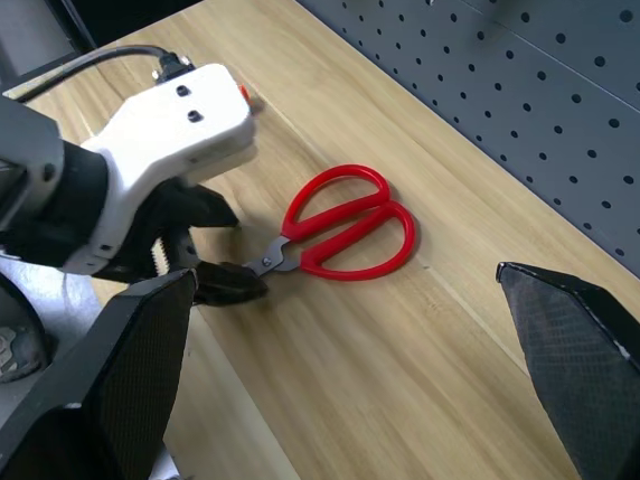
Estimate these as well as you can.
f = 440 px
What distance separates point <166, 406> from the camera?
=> About 8.2cm.
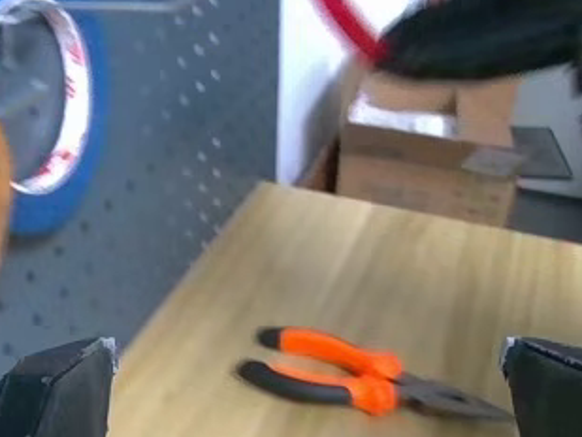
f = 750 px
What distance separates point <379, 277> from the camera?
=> About 55.1cm.
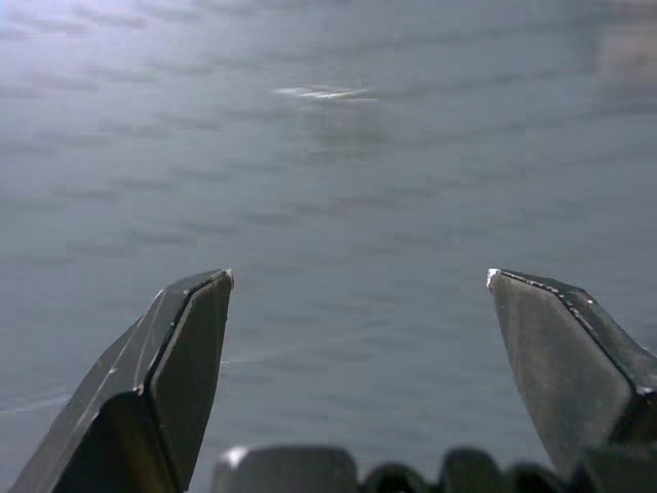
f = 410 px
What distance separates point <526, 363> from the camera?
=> About 8.7cm.
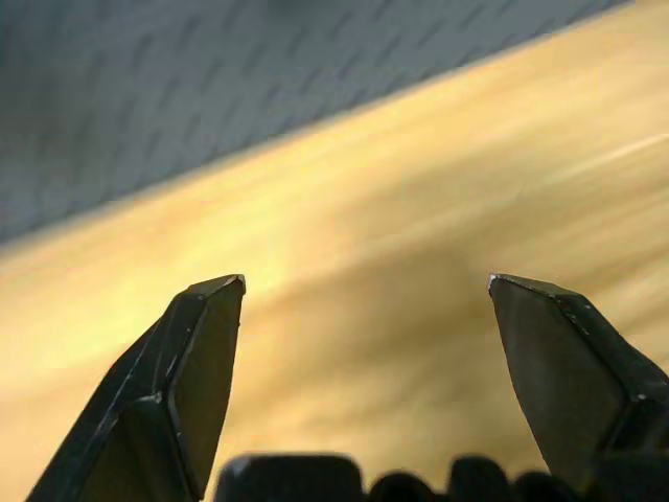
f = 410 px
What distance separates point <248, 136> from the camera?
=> About 25.1cm.
